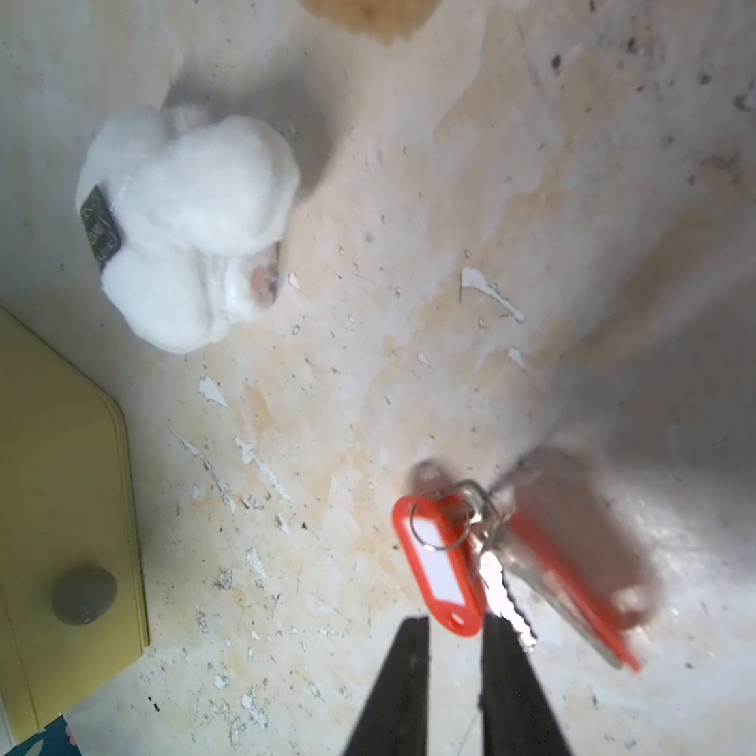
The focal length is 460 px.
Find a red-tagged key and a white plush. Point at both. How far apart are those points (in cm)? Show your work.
Red-tagged key: at (441, 564), depth ≈ 14.1 cm
White plush: at (200, 180), depth ≈ 11.3 cm
Gap in the image plane ≈ 11.6 cm
Depth gap = 14.1 − 11.3 = 2.8 cm
Straight-line distance = √(gap in the image plane² + depth gap²) = √(11.6² + 2.8²) = 11.9 cm
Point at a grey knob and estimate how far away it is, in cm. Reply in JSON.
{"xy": [86, 586], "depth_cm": 25.4}
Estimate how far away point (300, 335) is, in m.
0.162
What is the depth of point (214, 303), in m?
0.142
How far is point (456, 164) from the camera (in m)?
0.115
